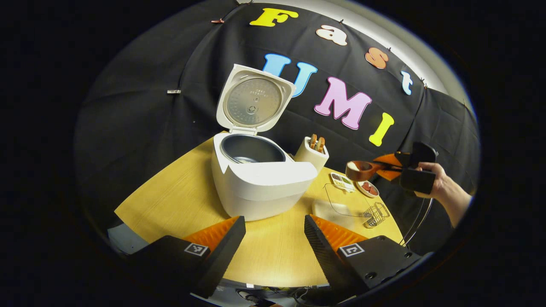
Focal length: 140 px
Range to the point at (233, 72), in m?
Looks like 0.294 m.

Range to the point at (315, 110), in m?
Looks like 0.750 m.

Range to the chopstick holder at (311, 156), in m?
Looks like 0.556 m.

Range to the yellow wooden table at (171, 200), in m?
Looks like 0.270 m.

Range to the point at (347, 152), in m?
Looks like 0.856 m.

